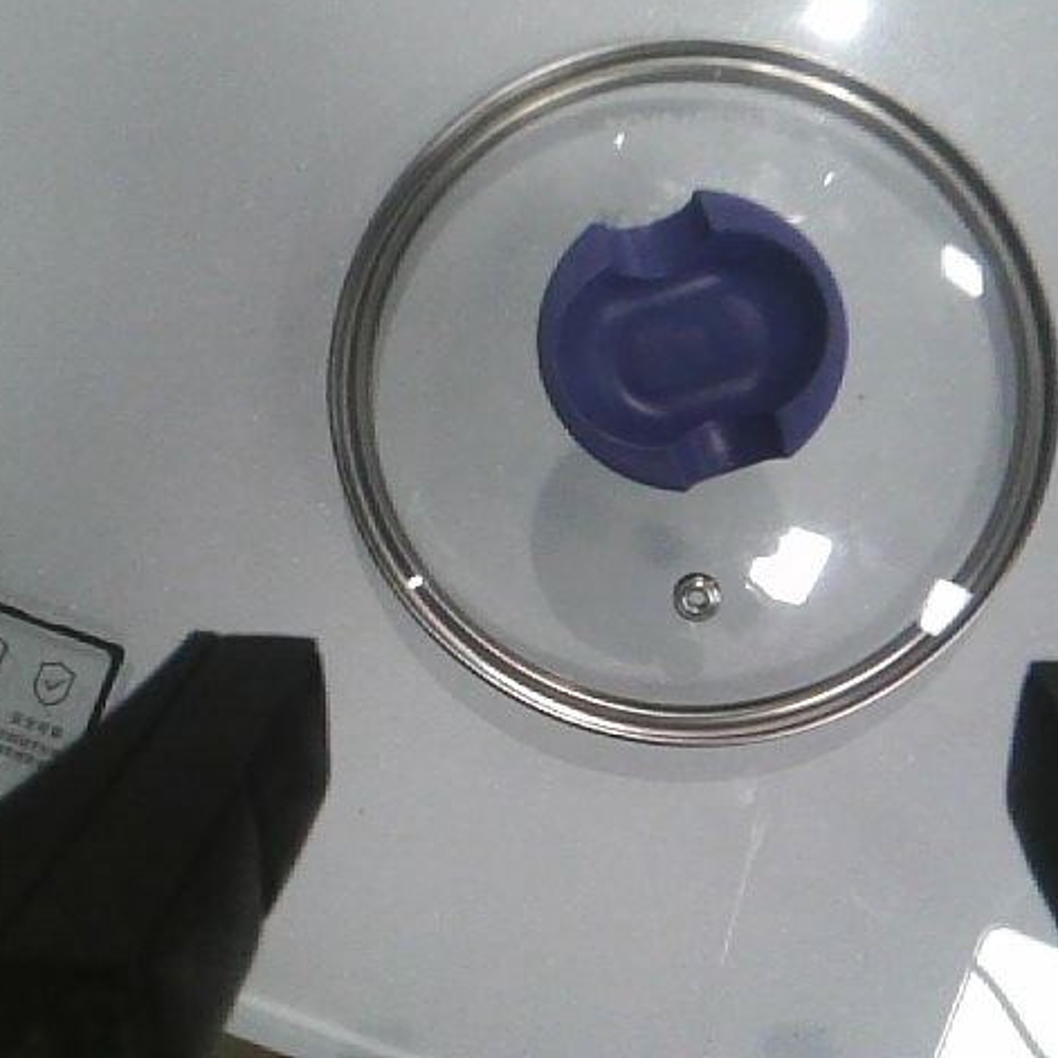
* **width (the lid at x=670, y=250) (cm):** 17.5
